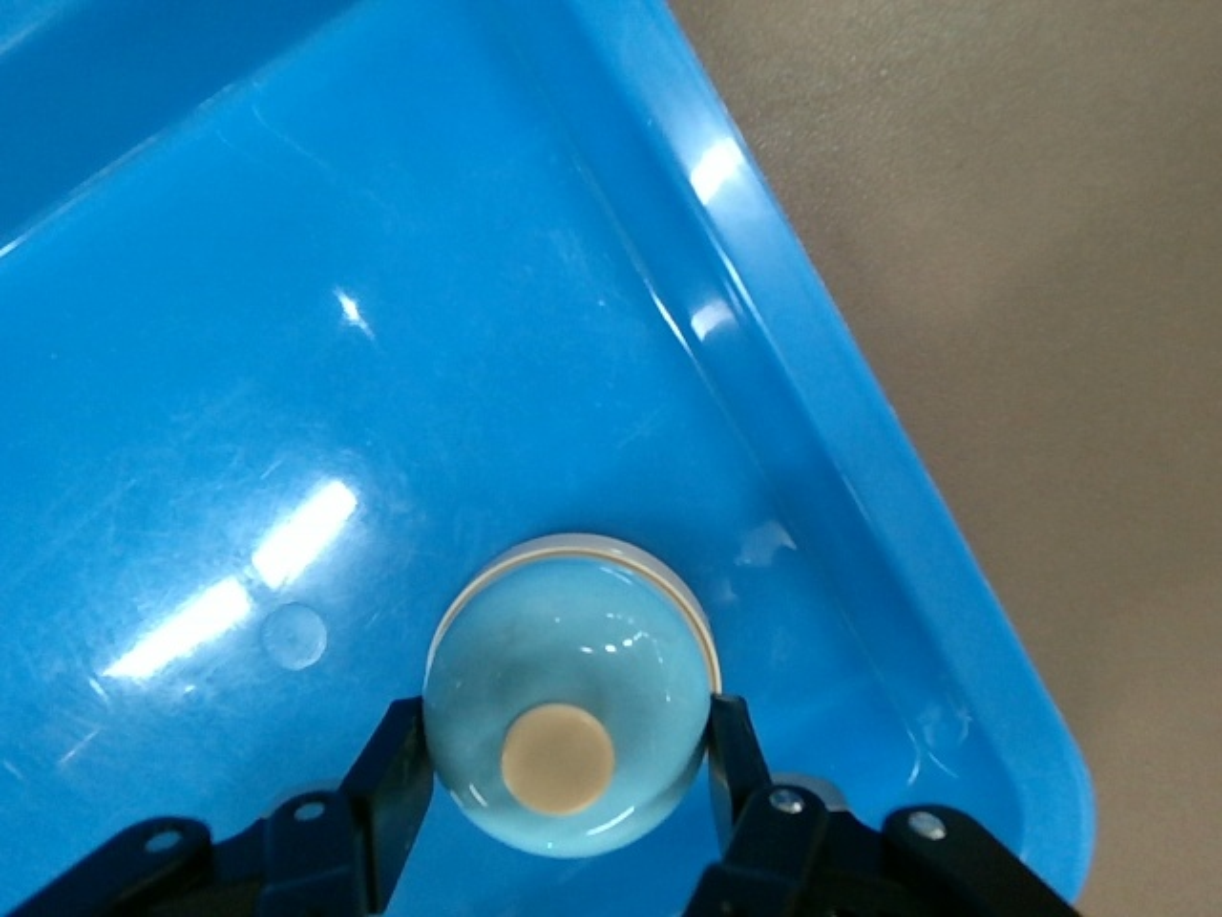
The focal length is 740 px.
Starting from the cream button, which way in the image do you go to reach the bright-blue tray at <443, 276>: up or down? up
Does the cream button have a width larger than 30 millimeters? no
